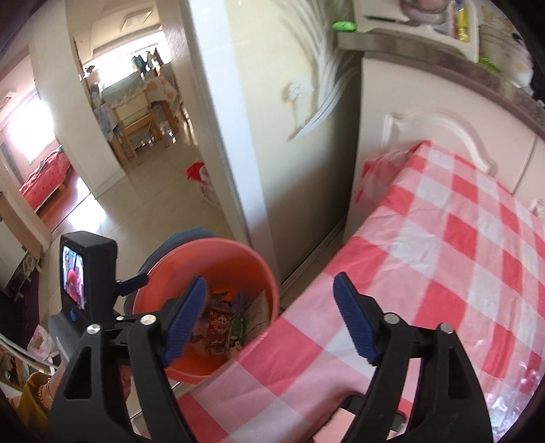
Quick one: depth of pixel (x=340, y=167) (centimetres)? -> 65.5 cm
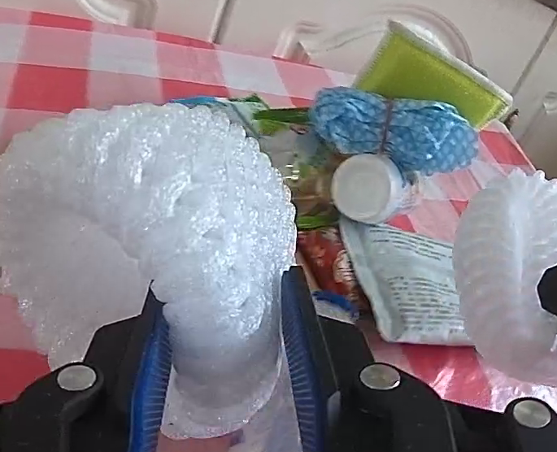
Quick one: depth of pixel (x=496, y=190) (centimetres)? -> 19.7 cm
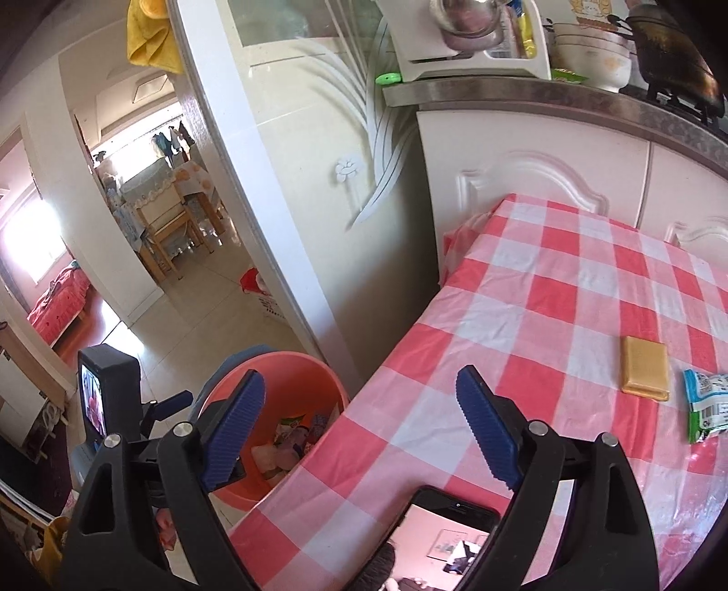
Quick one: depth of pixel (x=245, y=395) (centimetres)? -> 9.3 cm
